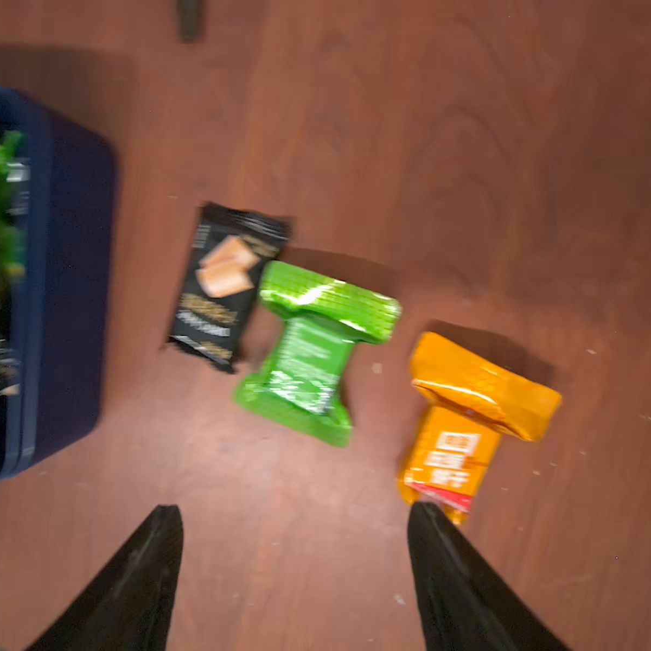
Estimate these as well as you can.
Would the jaws have to travel up or down in the wrist-cam image to be aimed directly at the black packet at pixel [240, 238]? up
how far ahead along the gripper direction is the black packet at pixel [240, 238]
I need it in inches. Round it. Digits only. 5
Align with the black packet at pixel [240, 238]: left or right? left
